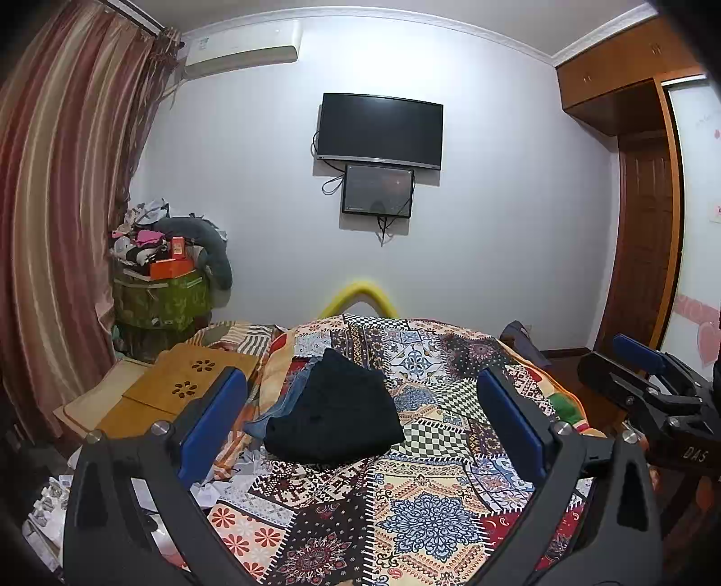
**Where in the image do you see a television, and how far from the camera (in inches)? Answer "missing" if you can't see it.**
(381, 128), 55.0 in

**Point to the black pants. Answer "missing" if you can't see it.**
(336, 414)

**Point to the bed, then give the depth in inches. Answer "missing" if you can't see it.**
(450, 495), 12.2 in

**Find a green bin and give the pixel. Answer "missing" if you can't see it.**
(162, 302)

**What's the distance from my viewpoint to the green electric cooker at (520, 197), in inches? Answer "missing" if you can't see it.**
missing

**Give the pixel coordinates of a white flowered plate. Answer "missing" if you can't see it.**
missing

